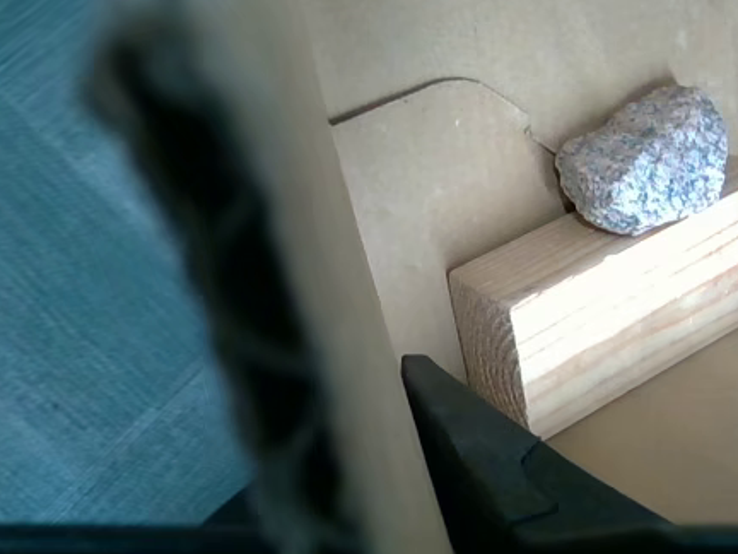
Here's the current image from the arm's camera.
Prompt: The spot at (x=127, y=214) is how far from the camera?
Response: Approx. 33.4 centimeters.

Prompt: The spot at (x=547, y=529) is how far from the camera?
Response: Approx. 5.6 centimeters.

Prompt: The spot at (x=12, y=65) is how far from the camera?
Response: Approx. 30.4 centimeters.

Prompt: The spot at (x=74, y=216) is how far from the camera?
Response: Approx. 32.4 centimeters.

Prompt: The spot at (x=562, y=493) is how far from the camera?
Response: Approx. 6.4 centimeters.

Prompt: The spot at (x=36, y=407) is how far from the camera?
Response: Approx. 32.7 centimeters.

